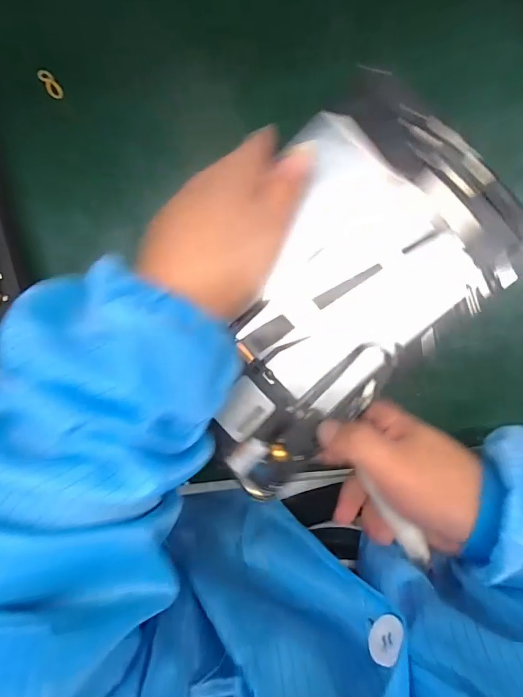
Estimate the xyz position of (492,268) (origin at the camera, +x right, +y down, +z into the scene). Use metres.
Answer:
(0.144, -0.050, 0.259)

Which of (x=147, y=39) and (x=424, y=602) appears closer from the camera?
(x=424, y=602)

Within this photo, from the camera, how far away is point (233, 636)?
202 millimetres

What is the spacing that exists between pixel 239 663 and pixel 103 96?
1.310 feet

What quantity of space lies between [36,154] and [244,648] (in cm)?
34.0

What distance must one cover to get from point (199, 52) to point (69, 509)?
15.28 inches

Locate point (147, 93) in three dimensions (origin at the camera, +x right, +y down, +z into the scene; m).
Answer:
(-0.099, -0.222, 0.364)

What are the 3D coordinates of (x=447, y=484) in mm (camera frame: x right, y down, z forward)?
(99, 72, 223)

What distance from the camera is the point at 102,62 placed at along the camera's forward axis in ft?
1.125

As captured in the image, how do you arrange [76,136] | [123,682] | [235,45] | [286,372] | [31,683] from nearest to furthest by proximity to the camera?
[31,683], [123,682], [286,372], [76,136], [235,45]

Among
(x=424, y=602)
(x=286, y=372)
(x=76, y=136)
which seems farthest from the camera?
(x=76, y=136)

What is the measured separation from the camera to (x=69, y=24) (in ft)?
1.065

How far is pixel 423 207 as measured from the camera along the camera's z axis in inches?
10.14

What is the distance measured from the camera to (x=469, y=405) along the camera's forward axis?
11.39 inches

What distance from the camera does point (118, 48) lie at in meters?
0.347

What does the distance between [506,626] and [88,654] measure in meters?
0.175

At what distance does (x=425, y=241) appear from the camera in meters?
0.261

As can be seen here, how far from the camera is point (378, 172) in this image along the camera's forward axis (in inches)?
10.15

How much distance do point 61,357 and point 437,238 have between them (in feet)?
0.728

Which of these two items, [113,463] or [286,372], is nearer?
[113,463]

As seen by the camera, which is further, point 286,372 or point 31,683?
point 286,372

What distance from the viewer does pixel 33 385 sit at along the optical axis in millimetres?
158

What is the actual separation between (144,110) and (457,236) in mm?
284
